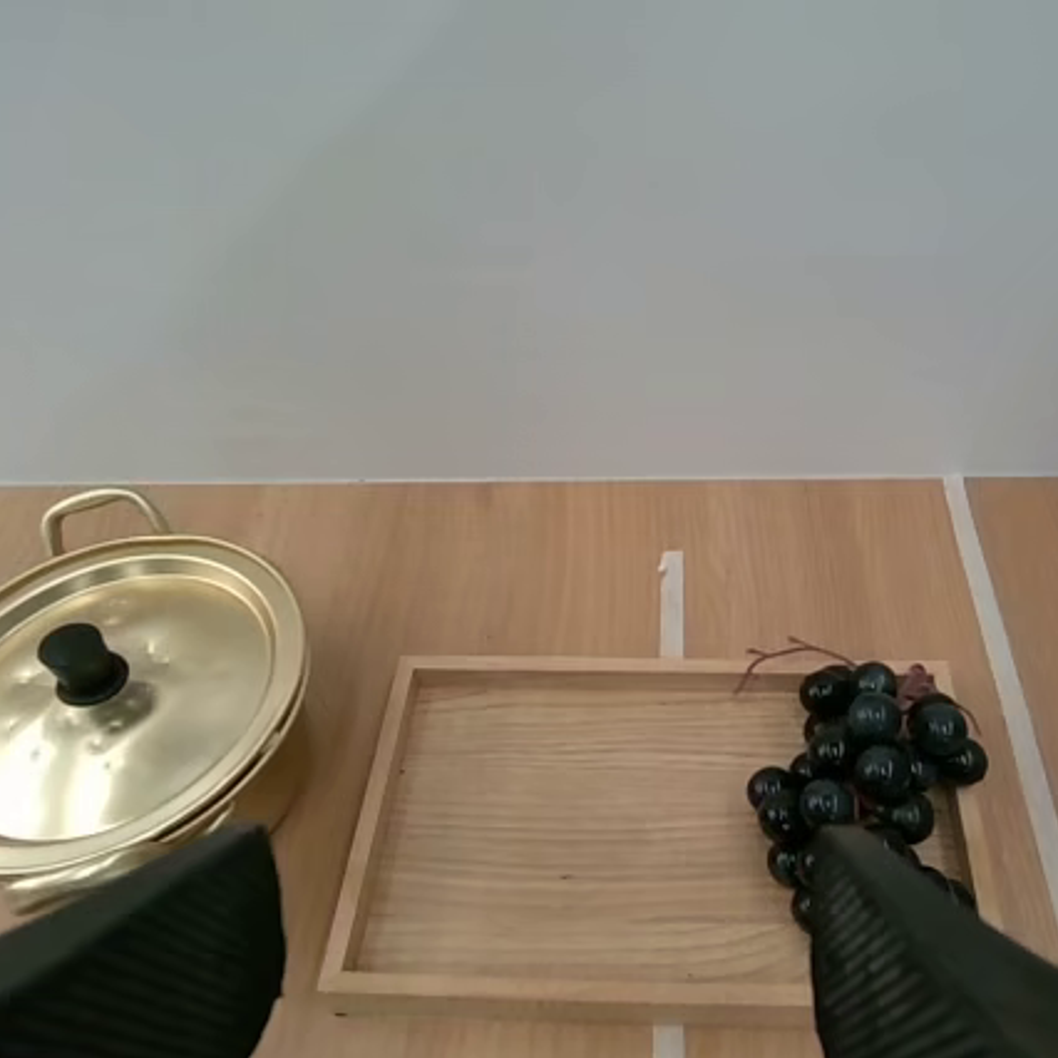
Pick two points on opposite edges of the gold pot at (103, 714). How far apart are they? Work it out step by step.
True size ~ 17.5 cm
Edge pixels: (7, 895), (210, 539)
Size in the image = sqrt((210 - 7)**2 + (895 - 539)**2) = 410 px
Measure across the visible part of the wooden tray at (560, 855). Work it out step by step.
True size ~ 16.1 cm
Edge pixels: (563, 1017), (570, 660)
Size in the image = sqrt((570 - 563)**2 + (1017 - 660)**2) = 357 px
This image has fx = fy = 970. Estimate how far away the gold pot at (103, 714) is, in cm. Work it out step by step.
Distance = focal length * true size / size in the image = 970 * 17.5 / 410 = 41.4 cm
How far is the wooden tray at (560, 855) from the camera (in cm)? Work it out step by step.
Distance = focal length * true size / size in the image = 970 * 16.1 / 357 = 43.7 cm
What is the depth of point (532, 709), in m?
0.46
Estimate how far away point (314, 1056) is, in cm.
37.1
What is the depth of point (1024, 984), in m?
0.07
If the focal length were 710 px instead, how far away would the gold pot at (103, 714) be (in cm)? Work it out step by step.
Distance = focal length * true size / size in the image = 710 * 17.5 / 410 = 30.3 cm
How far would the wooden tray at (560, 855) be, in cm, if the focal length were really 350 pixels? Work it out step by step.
Distance = focal length * true size / size in the image = 350 * 16.1 / 357 = 15.8 cm
